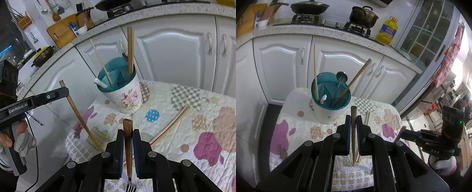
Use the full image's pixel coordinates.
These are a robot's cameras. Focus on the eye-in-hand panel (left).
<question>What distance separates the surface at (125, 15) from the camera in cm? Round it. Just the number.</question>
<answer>41</answer>
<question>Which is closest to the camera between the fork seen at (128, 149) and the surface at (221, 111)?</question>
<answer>fork seen at (128, 149)</answer>
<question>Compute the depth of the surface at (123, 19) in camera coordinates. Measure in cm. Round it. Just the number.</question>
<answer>43</answer>
